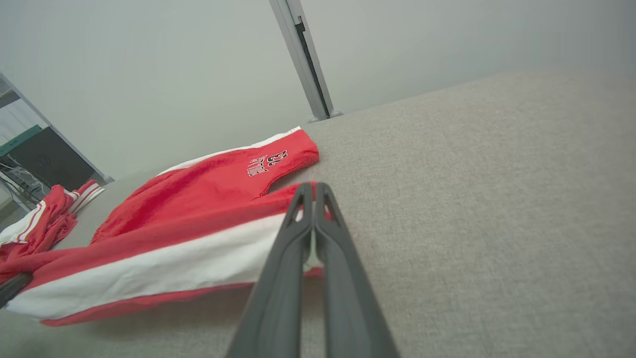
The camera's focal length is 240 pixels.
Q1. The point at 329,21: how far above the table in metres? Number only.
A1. 0.078

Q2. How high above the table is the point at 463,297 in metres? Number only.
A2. 0.000

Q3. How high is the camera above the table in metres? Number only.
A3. 0.179

